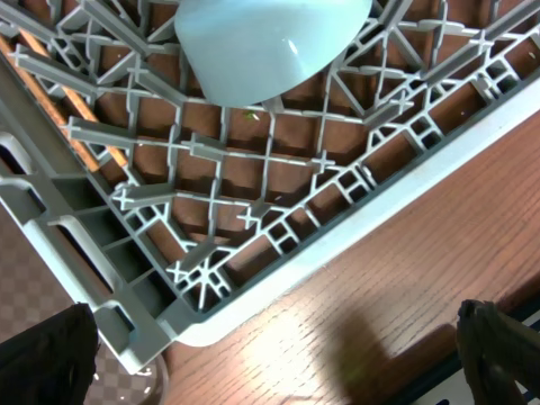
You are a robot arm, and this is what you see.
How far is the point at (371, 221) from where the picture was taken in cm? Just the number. 26.6
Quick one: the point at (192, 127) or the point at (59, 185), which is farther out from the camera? point at (192, 127)
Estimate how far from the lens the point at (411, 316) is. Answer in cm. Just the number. 29.8
